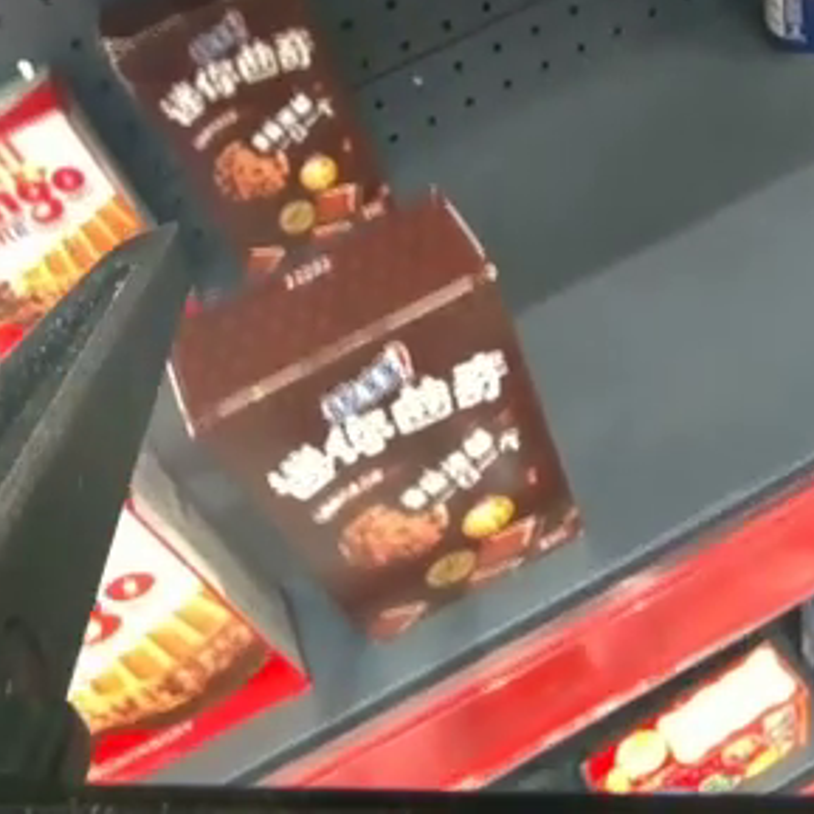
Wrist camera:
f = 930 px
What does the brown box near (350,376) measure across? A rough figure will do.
Looks like 3 inches.
